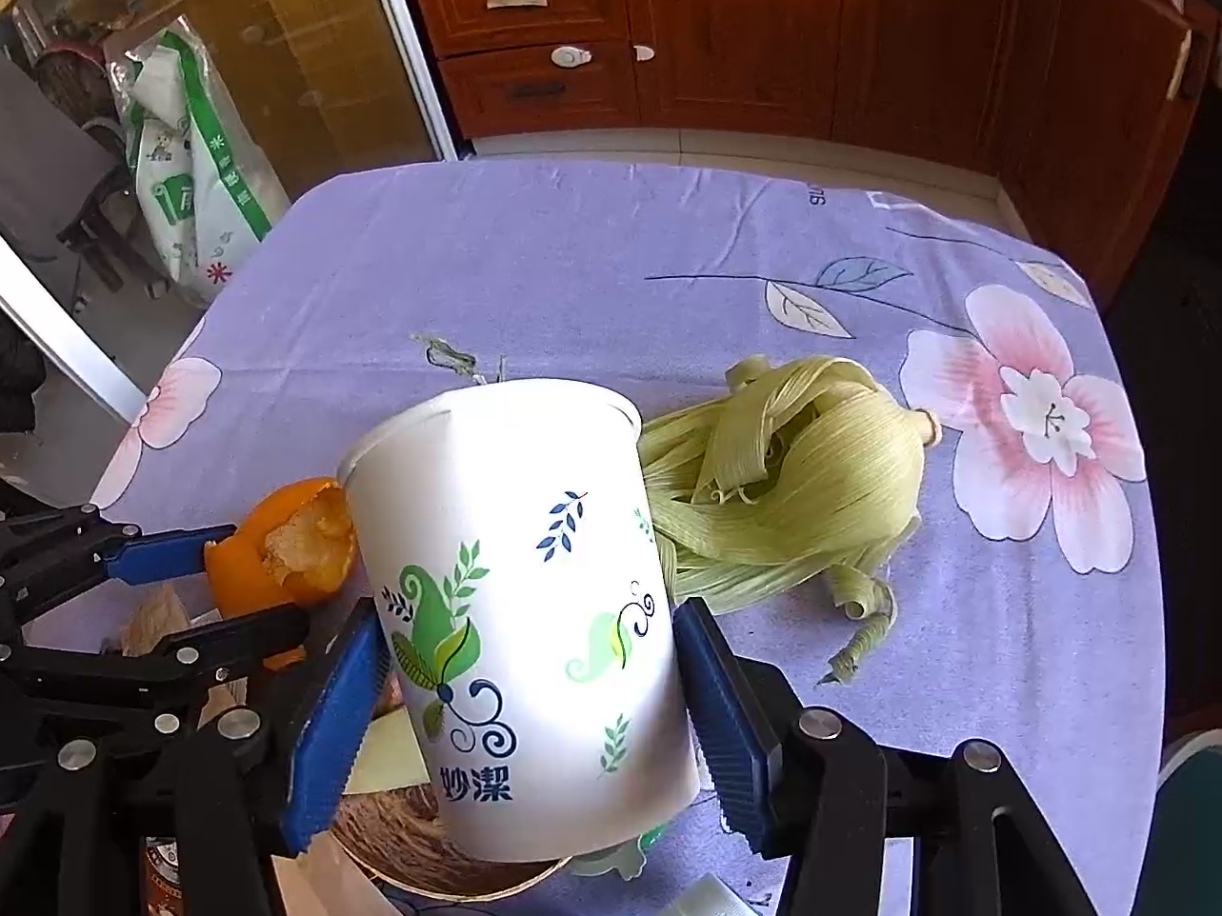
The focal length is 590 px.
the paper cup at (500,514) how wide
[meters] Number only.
0.052

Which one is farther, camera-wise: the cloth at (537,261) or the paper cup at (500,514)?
cloth

